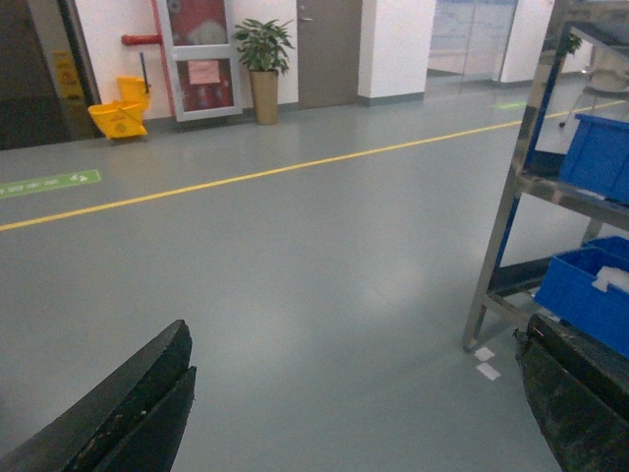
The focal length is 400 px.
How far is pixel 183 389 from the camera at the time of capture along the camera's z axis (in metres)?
0.091

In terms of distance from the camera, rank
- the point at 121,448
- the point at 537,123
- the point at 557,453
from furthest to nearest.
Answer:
1. the point at 537,123
2. the point at 557,453
3. the point at 121,448

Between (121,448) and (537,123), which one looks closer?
(121,448)

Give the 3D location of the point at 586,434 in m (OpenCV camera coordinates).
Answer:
(0.052, 0.038, 0.079)

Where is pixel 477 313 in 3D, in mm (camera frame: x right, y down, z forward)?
(520, 231, 1347)

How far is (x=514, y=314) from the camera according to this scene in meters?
1.224

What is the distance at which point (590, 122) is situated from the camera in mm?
973

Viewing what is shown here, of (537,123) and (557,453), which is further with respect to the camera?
(537,123)

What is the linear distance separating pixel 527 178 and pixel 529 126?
0.138 m

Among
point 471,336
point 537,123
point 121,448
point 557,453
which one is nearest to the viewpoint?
point 121,448

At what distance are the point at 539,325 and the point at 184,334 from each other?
83 mm

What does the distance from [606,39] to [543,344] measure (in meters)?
1.274

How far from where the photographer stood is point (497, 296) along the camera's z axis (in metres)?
1.298

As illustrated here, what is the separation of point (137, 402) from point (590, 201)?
3.710 feet

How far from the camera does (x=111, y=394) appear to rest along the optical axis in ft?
0.236

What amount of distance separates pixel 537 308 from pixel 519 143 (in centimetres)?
81.9

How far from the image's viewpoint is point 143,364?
0.079m

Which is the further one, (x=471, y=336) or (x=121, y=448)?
(x=471, y=336)

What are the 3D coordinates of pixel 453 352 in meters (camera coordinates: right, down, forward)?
(0.480, 0.398, 1.468)

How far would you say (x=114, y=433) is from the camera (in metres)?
0.068

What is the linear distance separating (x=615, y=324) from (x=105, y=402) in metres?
1.344

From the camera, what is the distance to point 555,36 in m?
0.925

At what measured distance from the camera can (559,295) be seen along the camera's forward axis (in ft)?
3.976
